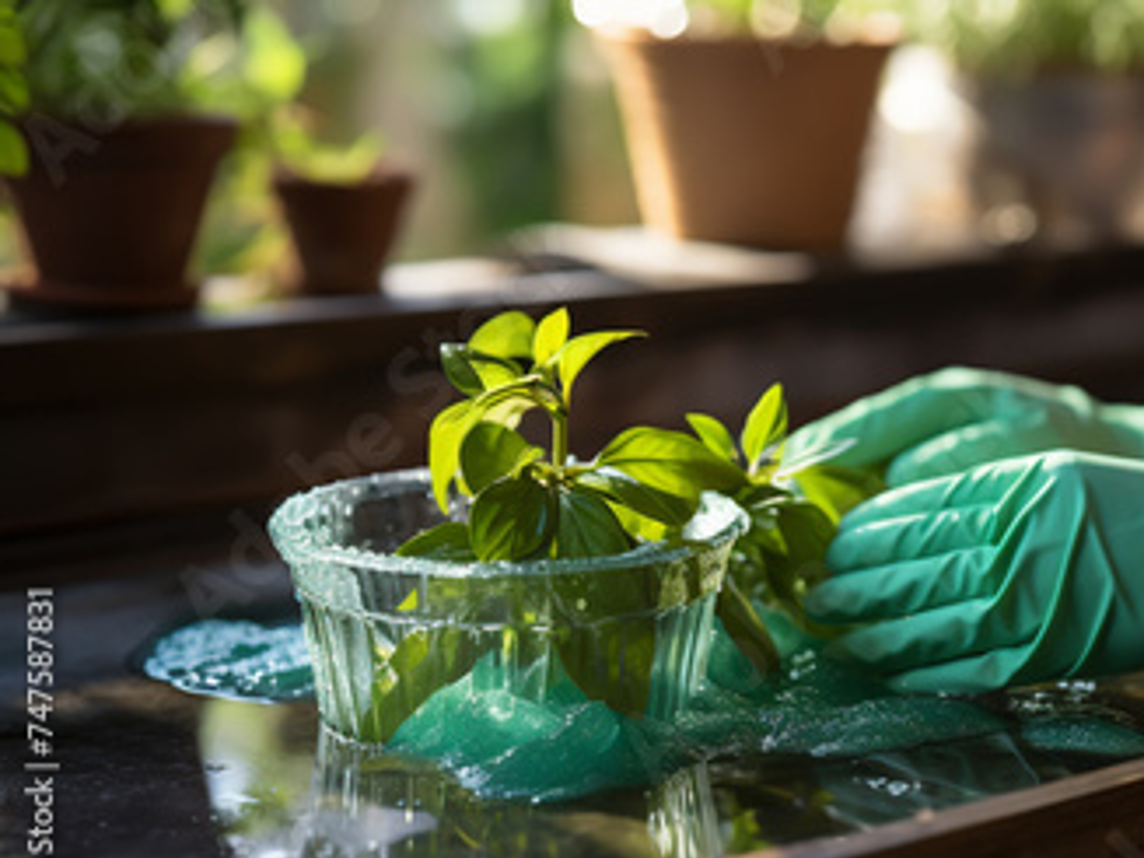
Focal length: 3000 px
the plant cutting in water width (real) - 155 millimeters
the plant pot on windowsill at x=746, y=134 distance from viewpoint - 1533 millimeters
